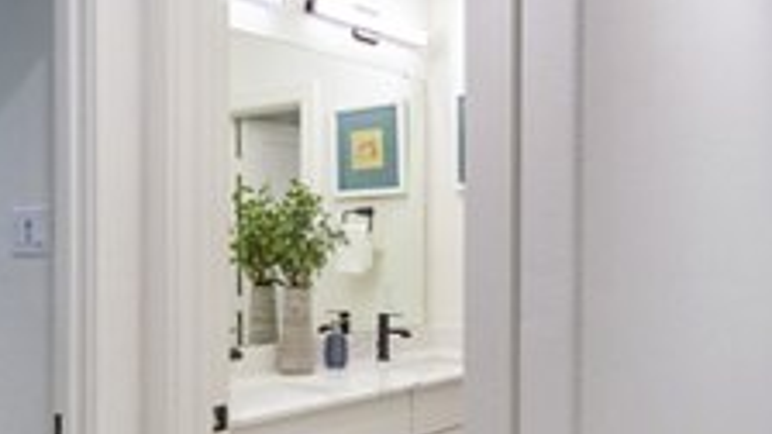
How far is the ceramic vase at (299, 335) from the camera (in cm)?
297.7
